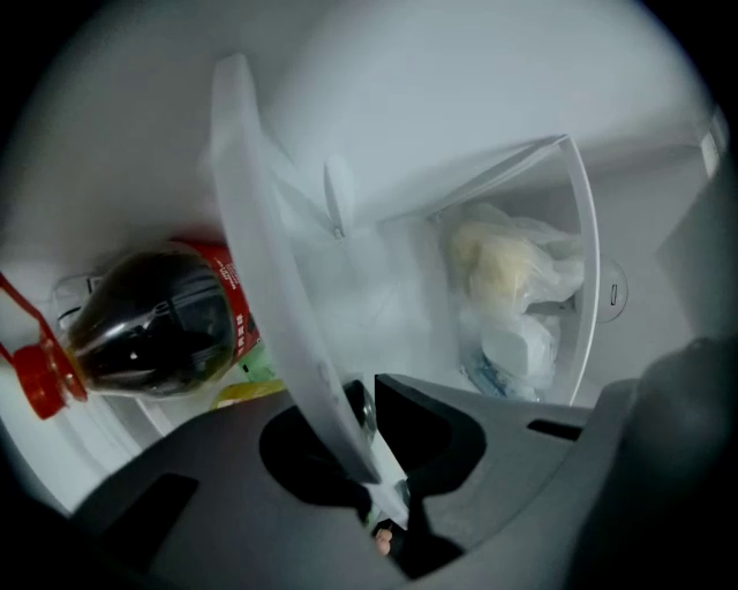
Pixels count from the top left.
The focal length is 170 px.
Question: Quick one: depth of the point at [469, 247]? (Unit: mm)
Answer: 254

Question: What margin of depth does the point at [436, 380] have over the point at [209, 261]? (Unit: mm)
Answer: 312

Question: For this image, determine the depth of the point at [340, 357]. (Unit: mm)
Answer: 360

